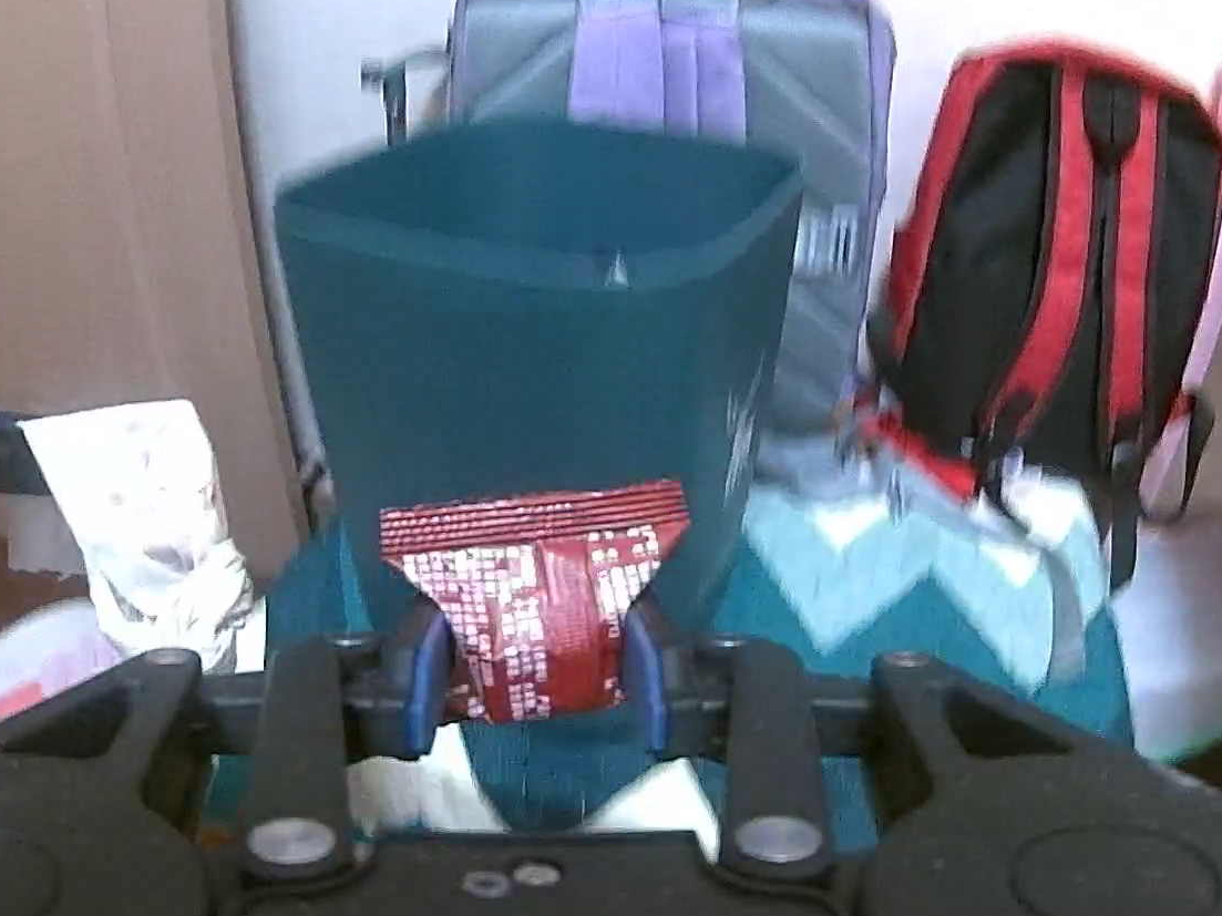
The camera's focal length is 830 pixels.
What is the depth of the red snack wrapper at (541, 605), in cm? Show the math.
Physical size ≈ 3.8 cm
Endpoints: (530, 495), (553, 714)
Size in pixels = √((553 - 530)² + (714 - 495)²) = 220 px
Depth = focal length · physical size / size in pixels = 830 · 3.8 / 220 = 14.3 cm
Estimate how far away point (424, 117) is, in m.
0.785
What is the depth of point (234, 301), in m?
0.877
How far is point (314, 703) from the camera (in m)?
0.082
